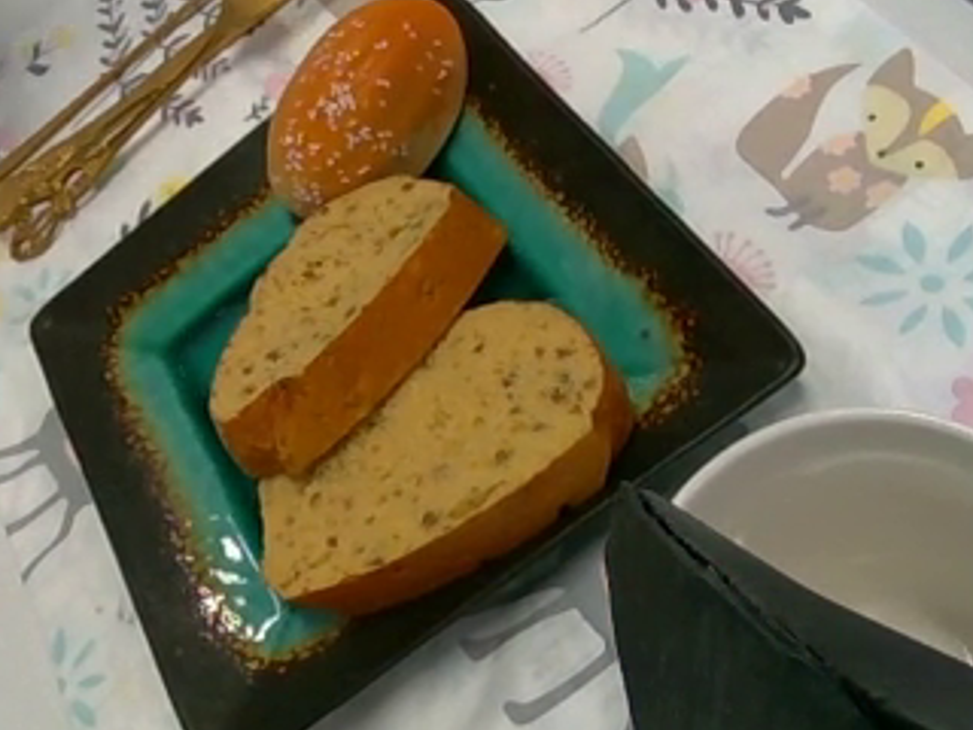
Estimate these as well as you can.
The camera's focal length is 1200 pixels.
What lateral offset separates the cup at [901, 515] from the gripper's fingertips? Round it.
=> right: 11 cm
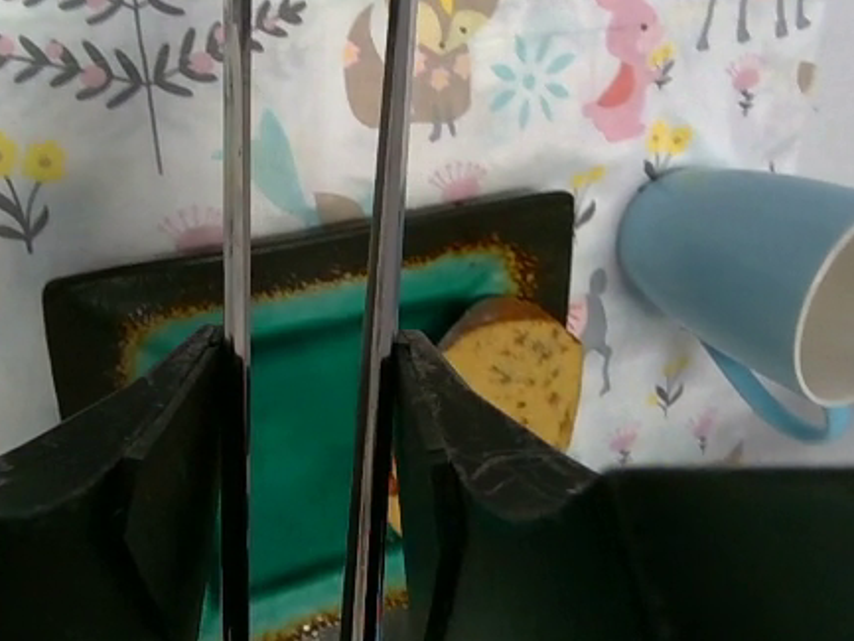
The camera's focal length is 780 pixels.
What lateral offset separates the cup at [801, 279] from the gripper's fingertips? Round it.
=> right: 17 cm
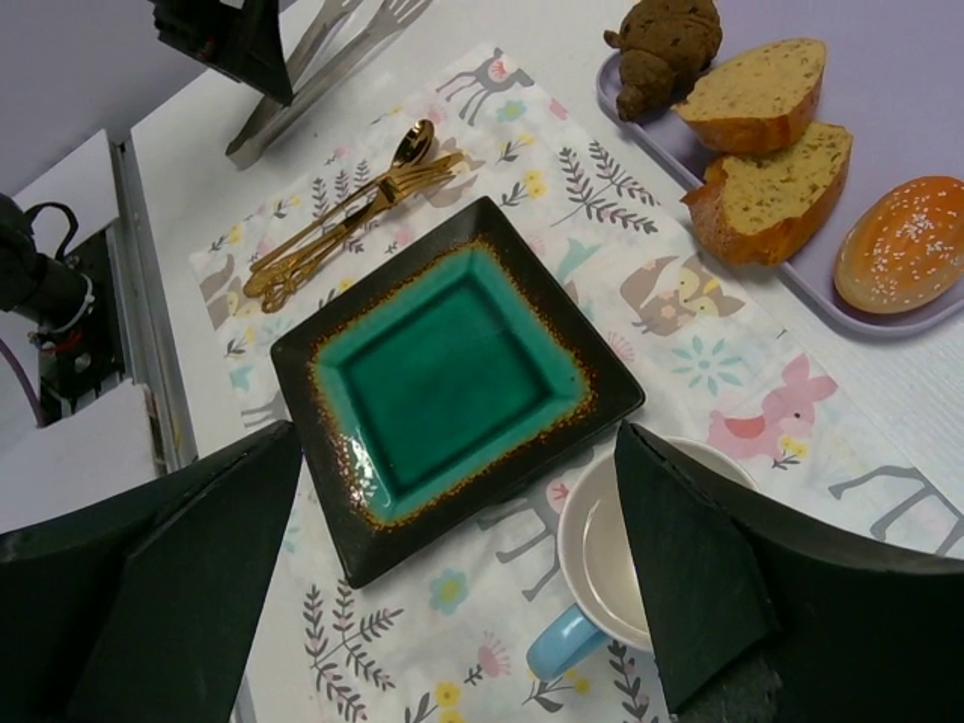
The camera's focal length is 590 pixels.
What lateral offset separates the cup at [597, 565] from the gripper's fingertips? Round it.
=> right: 5 cm
